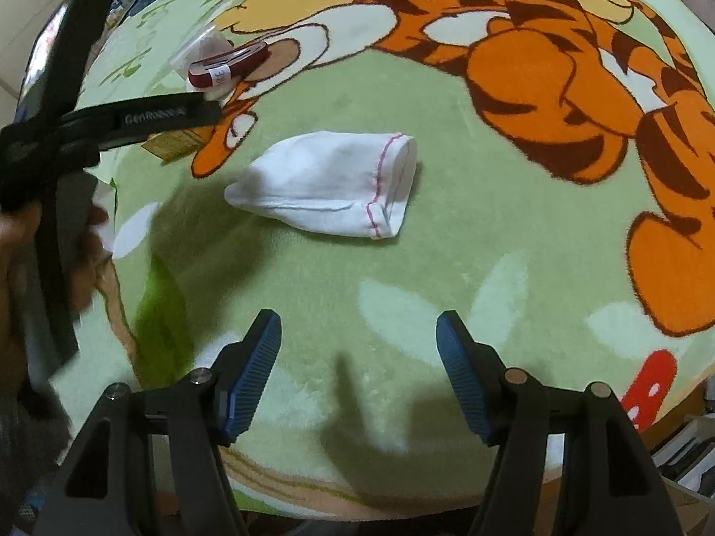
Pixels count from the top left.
the folded white cloth max extent - 4.7 in
the folded white cloth span across - 2.7 in
the packet or the folded white cloth in front - the folded white cloth
measured distance the folded white cloth located at column 333, row 183 to the orange box located at column 175, row 143 - 8.5 in
